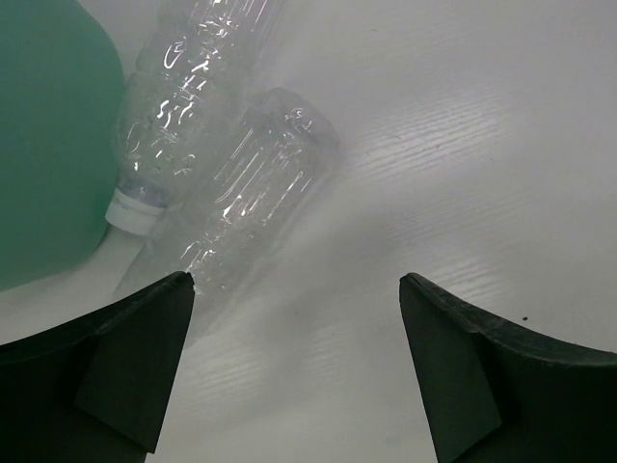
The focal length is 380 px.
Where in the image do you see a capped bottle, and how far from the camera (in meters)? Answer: 183,96, 0.235 meters
